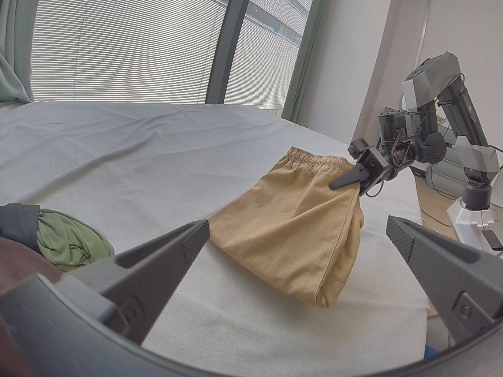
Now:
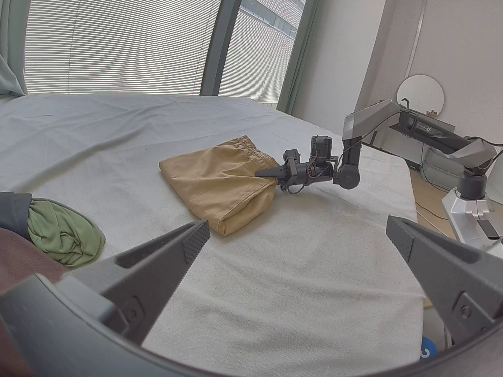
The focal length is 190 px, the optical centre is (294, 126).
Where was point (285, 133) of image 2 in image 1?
[290, 142]
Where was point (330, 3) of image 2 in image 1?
[334, 10]
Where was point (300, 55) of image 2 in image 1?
[304, 62]
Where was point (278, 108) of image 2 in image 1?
[283, 116]
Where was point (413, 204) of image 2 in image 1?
[418, 212]
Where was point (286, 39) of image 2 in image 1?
[291, 46]
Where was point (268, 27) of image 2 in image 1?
[273, 34]
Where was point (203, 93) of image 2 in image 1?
[209, 102]
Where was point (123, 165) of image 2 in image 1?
[130, 176]
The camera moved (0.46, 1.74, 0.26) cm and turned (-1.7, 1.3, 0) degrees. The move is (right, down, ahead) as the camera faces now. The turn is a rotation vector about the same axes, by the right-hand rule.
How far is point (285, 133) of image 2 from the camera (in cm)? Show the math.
In image 1: (290, 142)
Lens distortion: small
Corrected for the turn = (290, 142) rotated by (1.7, -1.3, 0) degrees = (286, 136)
Parallax in y = 136 - 133 = 3 px, too small to triangulate
Depth by eye ≈ 100.3 cm
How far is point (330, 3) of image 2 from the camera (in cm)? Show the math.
In image 1: (334, 10)
Lens distortion: too large to triangulate
Depth by eye ≈ 202.3 cm
